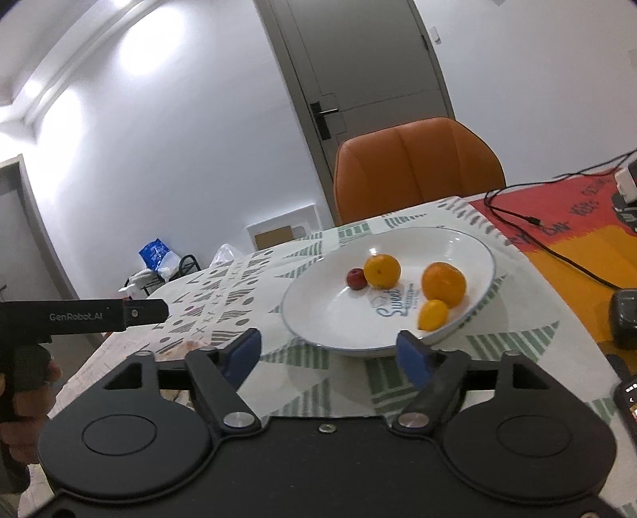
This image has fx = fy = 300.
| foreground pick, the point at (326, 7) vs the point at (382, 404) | the point at (382, 404) |
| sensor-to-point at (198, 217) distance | 1.84 m |
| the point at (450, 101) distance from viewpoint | 1.46 m |
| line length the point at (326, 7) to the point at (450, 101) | 0.93 m |
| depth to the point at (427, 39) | 1.30 m |
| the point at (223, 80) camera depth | 1.47 m |
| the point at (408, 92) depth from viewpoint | 1.46 m |
